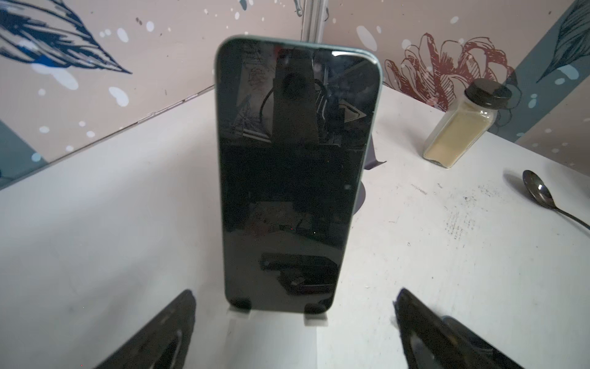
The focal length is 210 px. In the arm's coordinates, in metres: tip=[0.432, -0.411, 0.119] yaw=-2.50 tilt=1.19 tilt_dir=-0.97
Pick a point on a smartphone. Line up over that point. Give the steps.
Smartphone: at (296, 172)
Spot straight below the gripper: (282, 330)
Error right in the image ≈ -0.001 m
Error up in the image ≈ 0.047 m
Image right, in the arm's axes = (cos(yaw), sin(yaw)) = (cos(-2.50), sin(-2.50)) = (-0.801, -0.598)
Image up, in the arm's axes = (-sin(yaw), cos(yaw)) = (0.598, -0.801)
Move = error right · image right + error up · image up = -0.001 · (-0.801, -0.598) + 0.047 · (0.598, -0.801) = (0.029, -0.037) m
Goal = tip + move = (0.432, -0.411) + (0.029, -0.037) = (0.461, -0.448) m
Length of the move = √(0.029² + (-0.037)²) = 0.047 m
Lined up already (within 0.02 m)? 0.047 ≥ 0.02, so no
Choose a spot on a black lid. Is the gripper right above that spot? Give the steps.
Black lid: at (488, 94)
Spot straight below the gripper: (282, 330)
Error right in the image ≈ 0.220 m
Error up in the image ≈ 0.195 m
Image right, in the arm's axes = (cos(yaw), sin(yaw)) = (cos(-2.50), sin(-2.50)) = (-0.801, -0.598)
Image up, in the arm's axes = (-sin(yaw), cos(yaw)) = (0.598, -0.801)
Move = error right · image right + error up · image up = 0.220 · (-0.801, -0.598) + 0.195 · (0.598, -0.801) = (-0.060, -0.288) m
Goal = tip + move = (0.432, -0.411) + (-0.060, -0.288) = (0.372, -0.699) m
Length of the move = √((-0.060)² + (-0.288)²) = 0.294 m
Lined up (within 0.02 m)? 0.294 ≥ 0.02, so no
